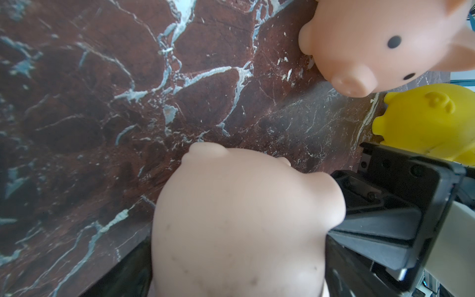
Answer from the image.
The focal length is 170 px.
Query: Making a collage where they overlap and the real depth order is kept, which of the peach-pink piggy bank at (373, 43) or the yellow piggy bank at (426, 124) goes in front?
Result: the peach-pink piggy bank
Query: Picture a shutter sliding up over the image from the bottom. Which gets covered first: the peach-pink piggy bank at (373, 43) or the yellow piggy bank at (426, 124)?
Result: the yellow piggy bank
Query: If the camera were focused on the yellow piggy bank at (426, 124), would switching to the peach-pink piggy bank at (373, 43) mean focusing nearer?
Result: yes
